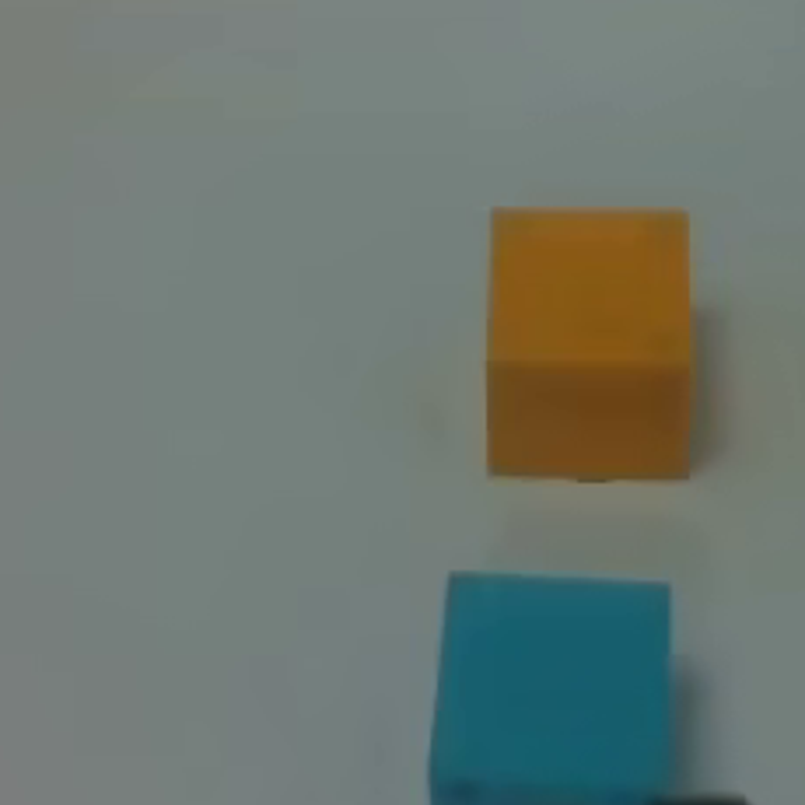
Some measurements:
> open gripper how much for the orange block located at <586, 285>?
(a) 119 mm
(b) 68 mm
(c) 39 mm
(d) 22 mm
c
> how long is the thing, the orange block located at <586, 285>
(a) 55 mm
(b) 90 mm
a
> Give me the range from the camera to the orange block located at <586, 285>.
(a) 425 mm
(b) 215 mm
a
